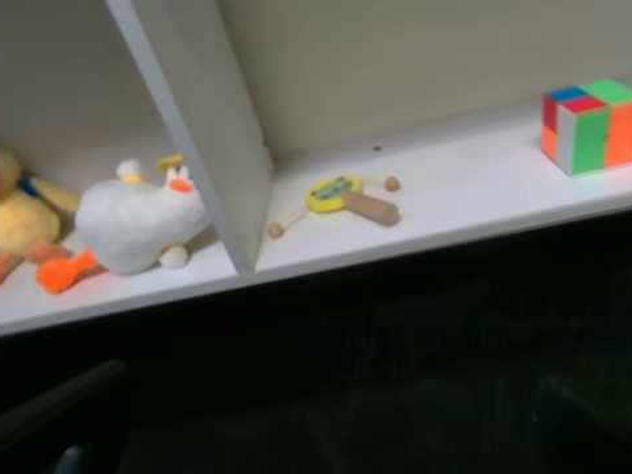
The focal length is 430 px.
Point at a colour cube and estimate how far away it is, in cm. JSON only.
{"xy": [594, 112], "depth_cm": 29.7}
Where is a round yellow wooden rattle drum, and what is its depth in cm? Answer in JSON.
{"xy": [336, 195], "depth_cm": 36.5}
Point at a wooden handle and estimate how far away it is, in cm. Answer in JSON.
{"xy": [371, 208], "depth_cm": 33.3}
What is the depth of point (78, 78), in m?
0.385
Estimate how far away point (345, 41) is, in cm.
41.9
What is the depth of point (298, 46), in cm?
41.8
